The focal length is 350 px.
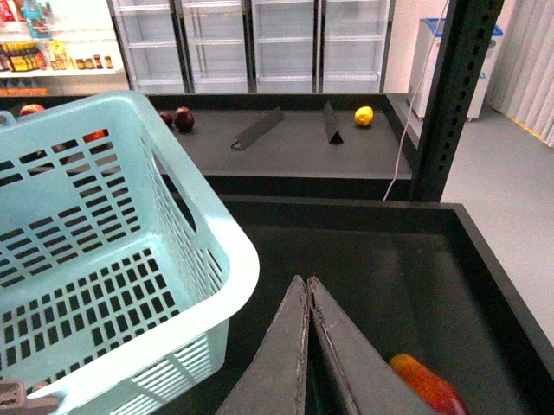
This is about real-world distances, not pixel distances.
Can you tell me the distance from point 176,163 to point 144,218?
196 mm

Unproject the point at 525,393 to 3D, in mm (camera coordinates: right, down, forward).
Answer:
(338, 248, 465)

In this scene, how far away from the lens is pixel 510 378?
19.36 inches

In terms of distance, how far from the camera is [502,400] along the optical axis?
0.47 metres

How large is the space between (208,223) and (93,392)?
113 millimetres

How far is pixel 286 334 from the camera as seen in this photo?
0.07 metres

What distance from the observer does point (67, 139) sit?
343 millimetres

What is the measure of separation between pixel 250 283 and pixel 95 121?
10.21 inches

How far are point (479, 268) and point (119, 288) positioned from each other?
1.916 feet

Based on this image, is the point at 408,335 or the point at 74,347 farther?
the point at 408,335

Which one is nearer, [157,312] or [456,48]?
[157,312]

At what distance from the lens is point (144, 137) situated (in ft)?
1.08

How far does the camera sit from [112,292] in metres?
0.41

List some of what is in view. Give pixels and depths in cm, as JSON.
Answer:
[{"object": "basket", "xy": [131, 260], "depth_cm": 43.9}, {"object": "black bin", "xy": [485, 251], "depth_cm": 61.8}, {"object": "black post", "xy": [454, 96], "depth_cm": 63.9}, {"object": "red-orange fruit", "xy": [428, 384], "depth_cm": 44.8}, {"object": "yellow fruit", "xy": [363, 115], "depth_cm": 131.3}]

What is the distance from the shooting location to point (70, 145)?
1.191 feet

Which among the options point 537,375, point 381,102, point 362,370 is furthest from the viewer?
point 381,102

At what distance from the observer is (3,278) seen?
15.41 inches

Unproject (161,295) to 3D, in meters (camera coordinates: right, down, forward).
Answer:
(-0.139, 0.100, 0.412)
